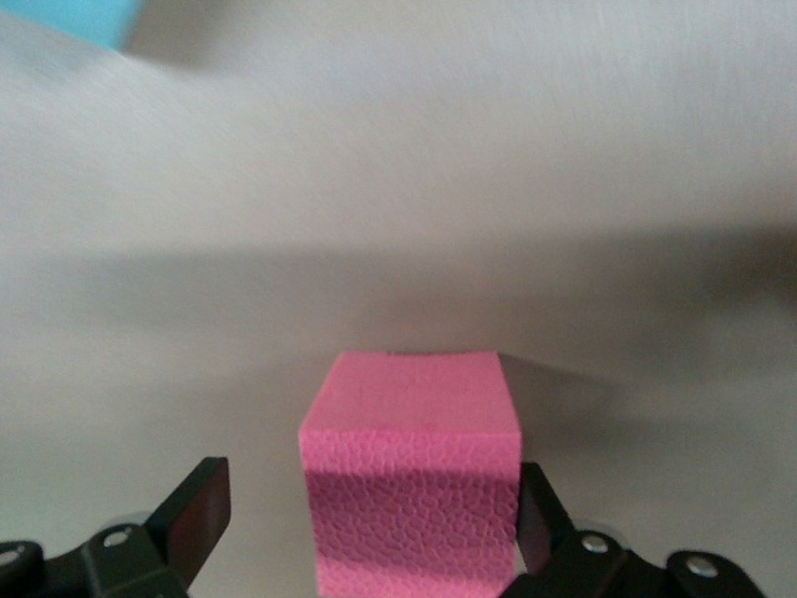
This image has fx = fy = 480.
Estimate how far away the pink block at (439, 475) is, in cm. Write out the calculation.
True size ≈ 5.9 cm
Opposite edges: (305, 475), (518, 475)
Apparent size = 518 - 305 = 213 px
Distance from the camera = focal length · true size / apparent size = 480 · 5.9 / 213 = 13.3 cm
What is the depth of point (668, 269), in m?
0.167
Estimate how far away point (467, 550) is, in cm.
13.9
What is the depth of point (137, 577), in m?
0.086
